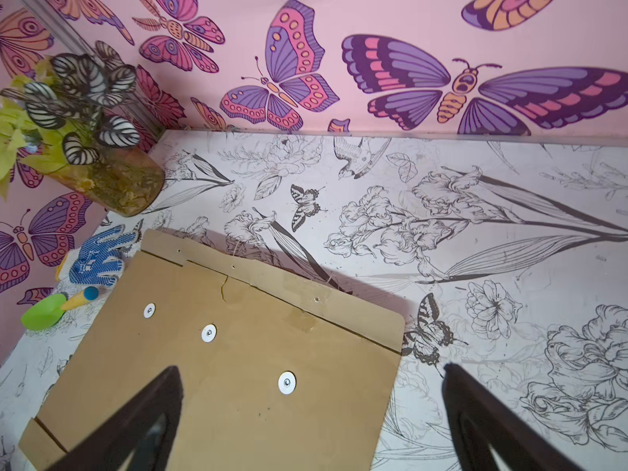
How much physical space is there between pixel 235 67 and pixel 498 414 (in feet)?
1.967

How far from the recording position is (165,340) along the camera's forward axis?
43.1 cm

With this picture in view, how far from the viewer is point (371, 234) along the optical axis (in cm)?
40.6

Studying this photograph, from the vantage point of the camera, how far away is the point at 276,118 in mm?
584

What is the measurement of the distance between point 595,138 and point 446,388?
47.2cm

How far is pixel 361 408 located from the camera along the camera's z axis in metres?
0.311

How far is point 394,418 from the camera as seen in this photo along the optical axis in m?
0.300

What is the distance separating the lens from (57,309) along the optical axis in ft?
1.791

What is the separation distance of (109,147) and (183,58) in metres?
0.229

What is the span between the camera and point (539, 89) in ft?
1.182

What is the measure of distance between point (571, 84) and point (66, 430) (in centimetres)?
86.2

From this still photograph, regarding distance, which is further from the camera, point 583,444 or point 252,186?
point 252,186

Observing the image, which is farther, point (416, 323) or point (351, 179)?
point (351, 179)

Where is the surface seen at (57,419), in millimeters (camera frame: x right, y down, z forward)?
(-417, 279, 429)

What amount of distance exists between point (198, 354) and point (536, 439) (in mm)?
425

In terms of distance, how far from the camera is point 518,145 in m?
0.393

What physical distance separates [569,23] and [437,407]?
1.389 ft

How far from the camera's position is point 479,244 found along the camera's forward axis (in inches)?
13.81

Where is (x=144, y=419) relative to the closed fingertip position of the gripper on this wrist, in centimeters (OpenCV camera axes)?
(-4.8, 0.0, -2.1)

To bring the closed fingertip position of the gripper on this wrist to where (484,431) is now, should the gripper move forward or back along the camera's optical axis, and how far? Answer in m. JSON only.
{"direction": "back", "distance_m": 0.020}

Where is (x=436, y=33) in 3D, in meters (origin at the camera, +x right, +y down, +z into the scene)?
(0.161, -0.249, 0.348)

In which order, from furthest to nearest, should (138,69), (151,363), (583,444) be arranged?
(138,69)
(151,363)
(583,444)

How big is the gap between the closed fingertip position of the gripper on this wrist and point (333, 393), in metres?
0.267

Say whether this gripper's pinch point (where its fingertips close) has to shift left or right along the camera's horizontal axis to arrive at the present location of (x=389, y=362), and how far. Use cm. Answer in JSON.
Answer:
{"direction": "right", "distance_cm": 9.1}

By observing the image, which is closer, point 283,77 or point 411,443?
point 411,443

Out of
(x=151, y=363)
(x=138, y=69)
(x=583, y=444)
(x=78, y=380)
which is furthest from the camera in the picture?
(x=138, y=69)

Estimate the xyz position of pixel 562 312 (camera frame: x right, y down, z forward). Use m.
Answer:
(0.271, 0.078, 0.294)
